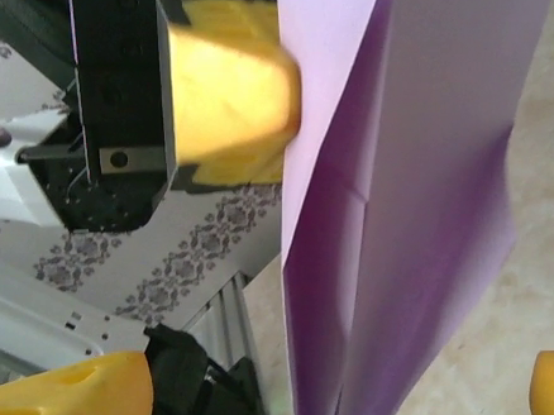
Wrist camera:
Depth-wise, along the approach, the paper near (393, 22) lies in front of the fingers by 7 millimeters.
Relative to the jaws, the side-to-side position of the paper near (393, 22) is 7 millimeters right.
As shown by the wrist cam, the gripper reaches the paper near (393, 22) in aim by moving up.
